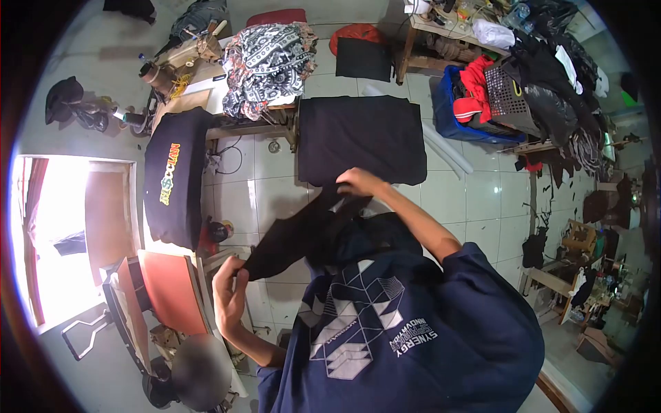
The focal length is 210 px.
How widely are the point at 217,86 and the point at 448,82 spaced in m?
1.333

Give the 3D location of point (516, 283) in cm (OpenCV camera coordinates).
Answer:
(195.4, 83.4, 156.3)

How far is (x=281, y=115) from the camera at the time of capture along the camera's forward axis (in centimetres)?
108.6

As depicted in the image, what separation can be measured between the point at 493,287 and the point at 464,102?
1162 millimetres

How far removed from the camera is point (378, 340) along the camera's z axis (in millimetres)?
239

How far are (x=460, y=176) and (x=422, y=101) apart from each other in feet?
2.160

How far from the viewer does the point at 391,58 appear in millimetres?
1371

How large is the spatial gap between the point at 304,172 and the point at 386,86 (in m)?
1.000

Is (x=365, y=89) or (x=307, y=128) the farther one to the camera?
(x=365, y=89)

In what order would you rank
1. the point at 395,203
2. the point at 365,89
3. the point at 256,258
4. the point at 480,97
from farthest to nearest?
the point at 365,89, the point at 480,97, the point at 395,203, the point at 256,258

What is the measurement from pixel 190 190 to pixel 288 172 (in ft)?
2.714

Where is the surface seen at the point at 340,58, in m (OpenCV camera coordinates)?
(0.021, -1.204, 1.398)

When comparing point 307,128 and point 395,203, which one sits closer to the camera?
point 395,203

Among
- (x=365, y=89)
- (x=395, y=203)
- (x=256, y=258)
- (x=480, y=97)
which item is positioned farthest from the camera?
(x=365, y=89)

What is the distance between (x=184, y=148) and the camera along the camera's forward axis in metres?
0.697

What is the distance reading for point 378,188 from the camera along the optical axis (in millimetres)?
532

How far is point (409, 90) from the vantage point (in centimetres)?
141.6

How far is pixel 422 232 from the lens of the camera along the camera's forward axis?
444mm

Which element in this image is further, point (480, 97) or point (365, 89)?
point (365, 89)

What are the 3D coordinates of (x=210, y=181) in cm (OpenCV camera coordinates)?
(-105.1, -21.5, 150.8)

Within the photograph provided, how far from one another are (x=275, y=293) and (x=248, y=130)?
126.0 centimetres

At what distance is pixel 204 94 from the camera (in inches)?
29.07

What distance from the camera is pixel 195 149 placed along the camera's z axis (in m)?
0.699
